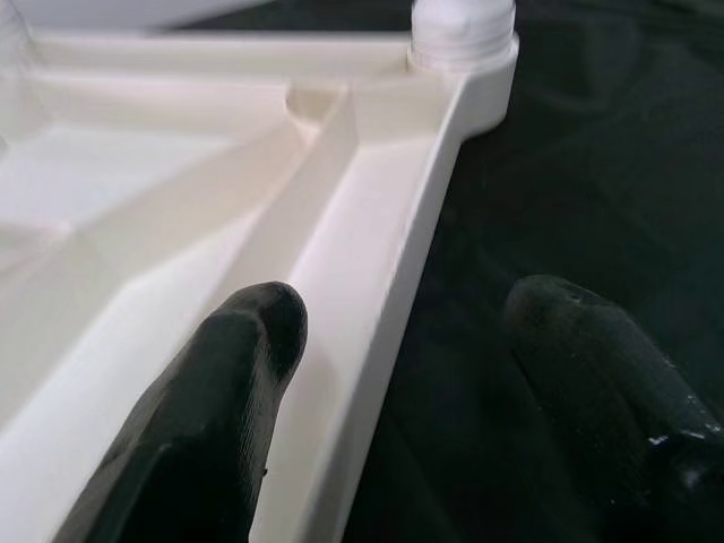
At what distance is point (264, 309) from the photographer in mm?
83

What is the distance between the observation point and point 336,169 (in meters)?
0.208

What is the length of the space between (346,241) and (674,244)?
0.409ft

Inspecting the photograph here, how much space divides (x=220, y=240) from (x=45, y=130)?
16.6 centimetres

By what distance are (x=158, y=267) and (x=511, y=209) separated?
14.8cm

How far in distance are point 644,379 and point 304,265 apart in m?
0.131

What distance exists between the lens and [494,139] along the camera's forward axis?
230 mm

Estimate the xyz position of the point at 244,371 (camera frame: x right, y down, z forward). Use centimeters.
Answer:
(-1.7, 1.4, 6.5)

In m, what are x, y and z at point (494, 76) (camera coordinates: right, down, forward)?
(0.062, -0.095, 0.218)

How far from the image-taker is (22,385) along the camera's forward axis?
145 mm

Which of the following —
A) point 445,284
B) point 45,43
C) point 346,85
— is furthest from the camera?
point 45,43

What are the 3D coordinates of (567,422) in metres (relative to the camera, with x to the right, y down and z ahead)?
(0.034, 0.025, 0.076)

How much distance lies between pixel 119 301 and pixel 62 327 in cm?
2.1

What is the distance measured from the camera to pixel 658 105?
0.235 m

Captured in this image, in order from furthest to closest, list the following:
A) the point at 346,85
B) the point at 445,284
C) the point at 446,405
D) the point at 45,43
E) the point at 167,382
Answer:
the point at 45,43, the point at 346,85, the point at 445,284, the point at 446,405, the point at 167,382

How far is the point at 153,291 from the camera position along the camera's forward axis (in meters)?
0.175

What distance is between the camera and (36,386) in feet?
0.485

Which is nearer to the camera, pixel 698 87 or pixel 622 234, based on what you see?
pixel 622 234

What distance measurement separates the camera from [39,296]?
15.3 cm

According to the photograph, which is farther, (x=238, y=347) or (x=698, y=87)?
(x=698, y=87)

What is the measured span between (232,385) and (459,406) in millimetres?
84

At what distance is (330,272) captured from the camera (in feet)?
0.562

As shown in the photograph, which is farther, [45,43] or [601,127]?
[45,43]
